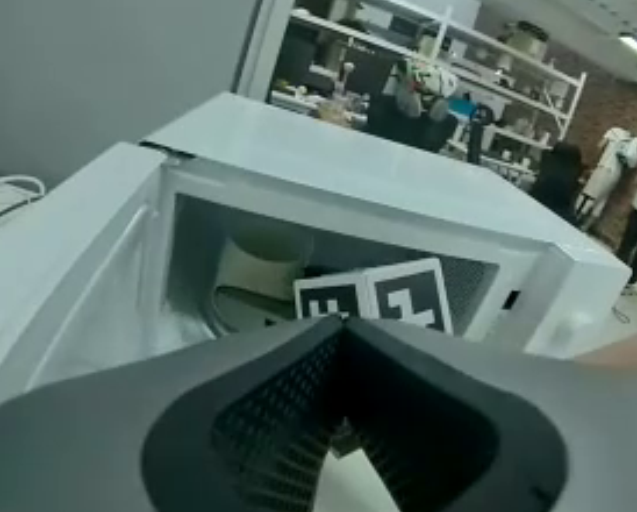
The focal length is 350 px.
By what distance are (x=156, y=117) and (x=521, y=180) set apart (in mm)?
3834

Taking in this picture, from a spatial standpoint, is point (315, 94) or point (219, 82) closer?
point (219, 82)

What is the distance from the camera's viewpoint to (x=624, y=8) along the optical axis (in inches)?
95.59

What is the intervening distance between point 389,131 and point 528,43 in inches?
105.12

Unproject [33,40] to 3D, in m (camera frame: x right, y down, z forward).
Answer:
(-0.487, -0.311, 0.424)

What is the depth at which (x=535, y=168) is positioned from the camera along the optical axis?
3672 mm

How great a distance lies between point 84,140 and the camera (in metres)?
0.550

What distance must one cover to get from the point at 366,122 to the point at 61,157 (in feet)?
5.300

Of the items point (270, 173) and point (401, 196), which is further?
point (401, 196)

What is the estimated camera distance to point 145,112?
545 millimetres

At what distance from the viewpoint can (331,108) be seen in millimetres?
2372

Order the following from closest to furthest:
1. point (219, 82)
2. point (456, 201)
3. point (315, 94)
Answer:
point (456, 201) → point (219, 82) → point (315, 94)

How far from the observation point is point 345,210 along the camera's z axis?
258mm

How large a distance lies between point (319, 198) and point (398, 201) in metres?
0.067

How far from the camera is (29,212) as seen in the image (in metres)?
0.126

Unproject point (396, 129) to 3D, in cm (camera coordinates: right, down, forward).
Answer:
(42.0, -66.8, 176.8)

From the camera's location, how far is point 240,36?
0.500m

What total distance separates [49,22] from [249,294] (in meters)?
0.541

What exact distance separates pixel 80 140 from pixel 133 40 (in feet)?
0.677

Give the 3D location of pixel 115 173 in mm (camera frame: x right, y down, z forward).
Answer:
(-111, -39, 176)

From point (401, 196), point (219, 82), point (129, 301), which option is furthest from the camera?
point (219, 82)

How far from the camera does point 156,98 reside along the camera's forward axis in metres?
0.535
